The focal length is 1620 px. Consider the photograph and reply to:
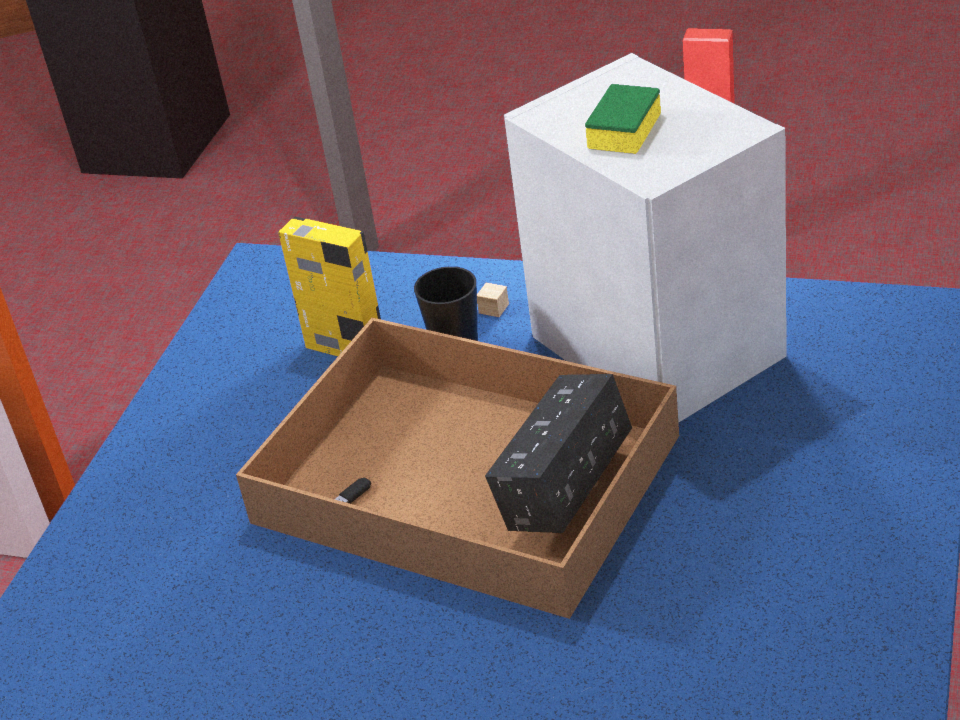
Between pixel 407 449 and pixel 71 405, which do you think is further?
pixel 71 405

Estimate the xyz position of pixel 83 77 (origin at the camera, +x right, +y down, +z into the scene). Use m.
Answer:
(-0.997, -0.710, 4.078)

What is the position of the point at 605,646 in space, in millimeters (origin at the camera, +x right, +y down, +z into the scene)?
(126, 288, 1632)

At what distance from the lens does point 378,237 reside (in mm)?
3878

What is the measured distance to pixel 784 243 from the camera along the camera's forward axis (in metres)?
1.849

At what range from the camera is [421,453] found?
1.891 metres

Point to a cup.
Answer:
(449, 301)

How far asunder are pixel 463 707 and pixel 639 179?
1.888 ft

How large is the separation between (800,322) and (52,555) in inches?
36.74

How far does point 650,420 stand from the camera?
69.99 inches

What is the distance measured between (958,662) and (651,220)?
1.324 metres

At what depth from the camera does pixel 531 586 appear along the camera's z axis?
65.48 inches

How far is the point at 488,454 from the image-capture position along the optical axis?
1875mm

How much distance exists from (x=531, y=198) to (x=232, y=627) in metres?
0.593

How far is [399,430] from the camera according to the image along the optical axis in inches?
75.89

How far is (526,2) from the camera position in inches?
187.10

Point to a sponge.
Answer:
(623, 118)

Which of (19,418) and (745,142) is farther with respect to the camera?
(19,418)

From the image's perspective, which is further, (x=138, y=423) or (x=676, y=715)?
(x=138, y=423)
